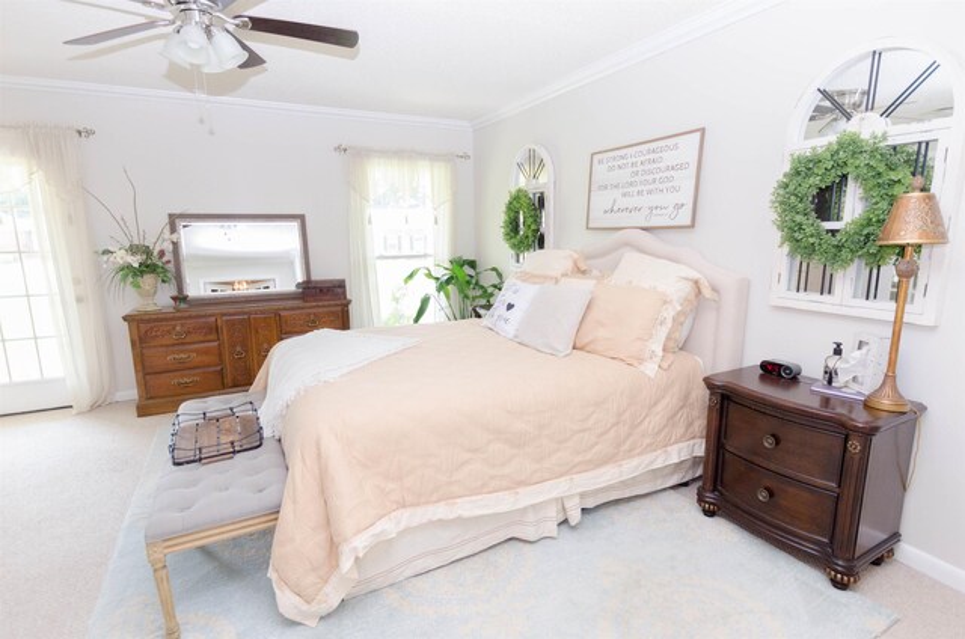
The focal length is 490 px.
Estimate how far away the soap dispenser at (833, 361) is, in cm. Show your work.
Opposite edges: (838, 341), (827, 385)
Actual size ~ 19.9 cm
Apparent size = sqrt((838 - 827)**2 + (385 - 341)**2) = 45 px
Depth = focal length * actual size / apparent size = 490 * 19.9 / 45 = 216.7 cm
